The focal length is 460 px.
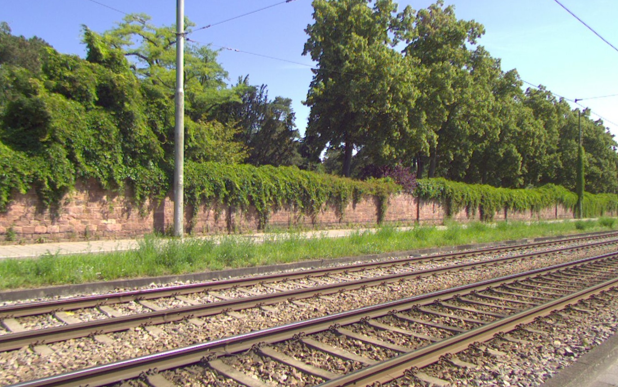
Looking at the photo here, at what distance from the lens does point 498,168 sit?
4914 cm

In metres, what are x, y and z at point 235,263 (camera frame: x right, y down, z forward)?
(-1.59, 1.45, 9.72)

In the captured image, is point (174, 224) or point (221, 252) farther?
point (174, 224)

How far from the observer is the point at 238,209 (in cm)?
1803

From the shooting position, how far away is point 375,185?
24.9m

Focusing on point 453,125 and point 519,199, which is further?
point 519,199

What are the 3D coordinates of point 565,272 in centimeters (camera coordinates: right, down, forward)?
(596, 179, 1132)

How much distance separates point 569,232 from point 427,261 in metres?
15.2

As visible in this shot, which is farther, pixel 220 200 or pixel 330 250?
pixel 220 200

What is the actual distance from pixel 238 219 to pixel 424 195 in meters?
14.8

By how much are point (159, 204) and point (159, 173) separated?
0.98 m

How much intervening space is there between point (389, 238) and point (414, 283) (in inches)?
227

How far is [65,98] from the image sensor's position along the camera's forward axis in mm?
13319

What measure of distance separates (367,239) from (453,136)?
25061 mm

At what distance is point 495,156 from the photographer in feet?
154

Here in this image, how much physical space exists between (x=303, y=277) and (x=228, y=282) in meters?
1.79

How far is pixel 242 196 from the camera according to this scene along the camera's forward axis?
1776 centimetres

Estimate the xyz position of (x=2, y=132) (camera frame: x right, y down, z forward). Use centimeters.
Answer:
(-854, -164, 1207)

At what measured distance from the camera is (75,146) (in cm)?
1291

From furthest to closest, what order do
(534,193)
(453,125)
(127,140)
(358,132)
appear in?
(534,193) → (453,125) → (358,132) → (127,140)

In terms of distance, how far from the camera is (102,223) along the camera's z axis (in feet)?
45.3

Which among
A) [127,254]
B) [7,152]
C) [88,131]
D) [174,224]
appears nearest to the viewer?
[127,254]

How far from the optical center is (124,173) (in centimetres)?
1404
